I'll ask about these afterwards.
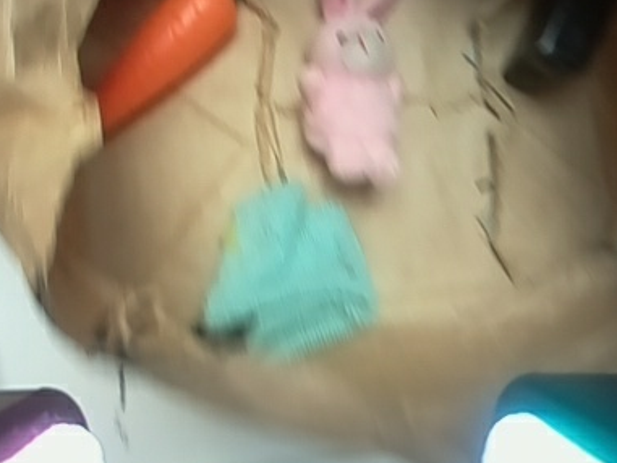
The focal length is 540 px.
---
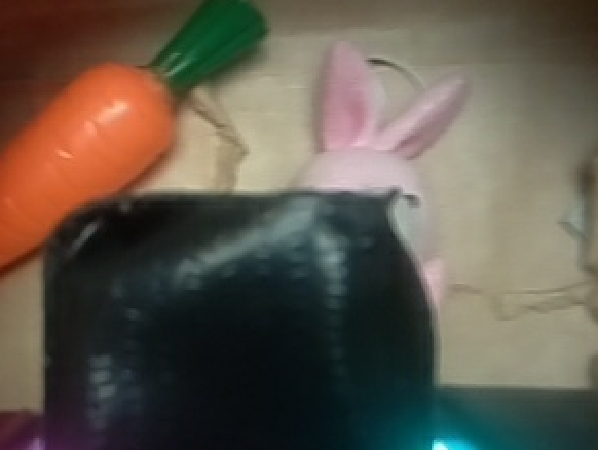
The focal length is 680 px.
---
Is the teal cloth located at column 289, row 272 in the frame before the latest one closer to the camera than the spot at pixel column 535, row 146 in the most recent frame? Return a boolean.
False
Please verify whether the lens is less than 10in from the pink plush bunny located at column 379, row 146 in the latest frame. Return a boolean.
True
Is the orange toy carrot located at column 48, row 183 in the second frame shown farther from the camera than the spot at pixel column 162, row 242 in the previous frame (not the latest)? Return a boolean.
False
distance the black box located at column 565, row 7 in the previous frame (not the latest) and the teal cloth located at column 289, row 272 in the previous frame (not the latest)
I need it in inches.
6.2
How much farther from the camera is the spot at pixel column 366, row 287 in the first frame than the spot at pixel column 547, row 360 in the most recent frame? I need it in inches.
2.2
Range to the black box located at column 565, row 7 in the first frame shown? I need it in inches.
8.6
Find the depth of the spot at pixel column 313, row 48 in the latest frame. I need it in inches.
7.5
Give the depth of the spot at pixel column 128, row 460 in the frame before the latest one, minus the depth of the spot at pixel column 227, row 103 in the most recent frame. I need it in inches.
2.0
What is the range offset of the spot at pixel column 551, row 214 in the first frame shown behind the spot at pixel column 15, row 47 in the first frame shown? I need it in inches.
4.9
